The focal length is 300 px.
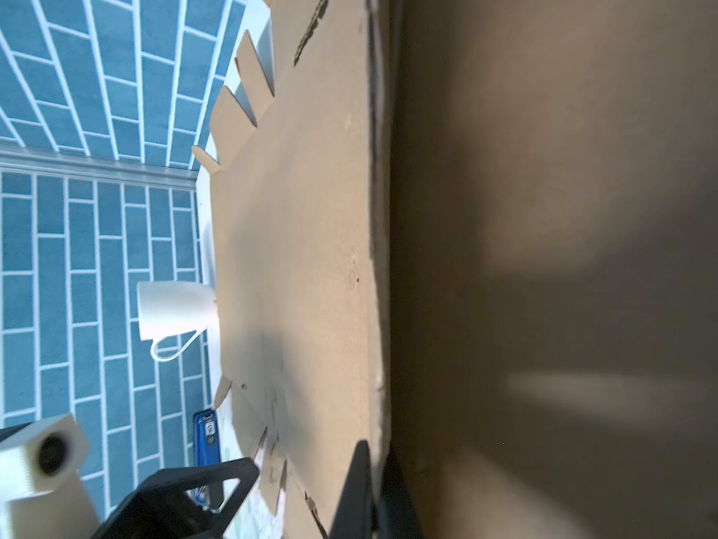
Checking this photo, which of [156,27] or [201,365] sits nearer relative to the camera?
[156,27]

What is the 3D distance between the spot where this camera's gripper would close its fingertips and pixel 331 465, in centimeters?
8.5

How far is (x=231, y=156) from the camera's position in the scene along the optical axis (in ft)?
1.159

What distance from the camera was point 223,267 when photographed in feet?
1.335

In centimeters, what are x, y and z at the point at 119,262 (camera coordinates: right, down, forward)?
(-47.9, -1.2, 63.0)

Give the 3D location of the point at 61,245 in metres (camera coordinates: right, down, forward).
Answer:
(-0.549, -0.040, 0.588)

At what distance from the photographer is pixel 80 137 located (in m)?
0.555

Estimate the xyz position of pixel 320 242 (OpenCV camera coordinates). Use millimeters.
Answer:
(-19, -12, 155)

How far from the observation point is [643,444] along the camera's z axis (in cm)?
6.5

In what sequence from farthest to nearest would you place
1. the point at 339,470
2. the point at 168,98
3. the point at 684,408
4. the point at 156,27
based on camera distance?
1. the point at 168,98
2. the point at 156,27
3. the point at 339,470
4. the point at 684,408

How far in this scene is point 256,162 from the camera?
0.885 feet

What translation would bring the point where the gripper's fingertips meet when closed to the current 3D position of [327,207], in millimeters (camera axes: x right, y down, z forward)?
(-17, -81, 55)

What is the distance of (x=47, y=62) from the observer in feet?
1.352

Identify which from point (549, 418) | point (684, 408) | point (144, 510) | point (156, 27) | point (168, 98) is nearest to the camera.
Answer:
point (684, 408)

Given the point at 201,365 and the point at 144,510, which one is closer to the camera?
the point at 144,510

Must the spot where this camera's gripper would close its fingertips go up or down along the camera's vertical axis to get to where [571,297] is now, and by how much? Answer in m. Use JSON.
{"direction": "up", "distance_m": 0.048}

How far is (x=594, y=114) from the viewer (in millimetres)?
67

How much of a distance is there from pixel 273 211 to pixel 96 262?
591mm

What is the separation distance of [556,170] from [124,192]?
0.801 metres

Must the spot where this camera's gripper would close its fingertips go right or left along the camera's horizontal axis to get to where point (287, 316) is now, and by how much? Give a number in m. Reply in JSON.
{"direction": "left", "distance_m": 0.050}

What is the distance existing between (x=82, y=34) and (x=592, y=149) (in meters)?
0.540

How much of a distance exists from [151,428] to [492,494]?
718 millimetres

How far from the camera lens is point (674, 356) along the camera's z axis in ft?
0.195

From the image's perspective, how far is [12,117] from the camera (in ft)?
1.624

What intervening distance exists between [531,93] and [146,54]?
51.1 cm

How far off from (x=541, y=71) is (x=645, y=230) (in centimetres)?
4.2

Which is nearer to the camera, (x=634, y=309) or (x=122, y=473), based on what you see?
(x=634, y=309)
